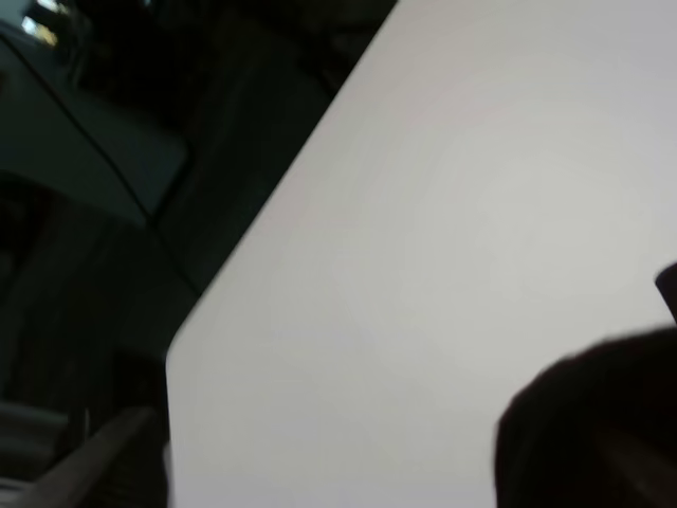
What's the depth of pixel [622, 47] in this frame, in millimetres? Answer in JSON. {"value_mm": 284}
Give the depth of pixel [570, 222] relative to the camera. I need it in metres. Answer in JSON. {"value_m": 0.276}
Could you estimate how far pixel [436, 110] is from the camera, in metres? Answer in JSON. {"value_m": 0.386}
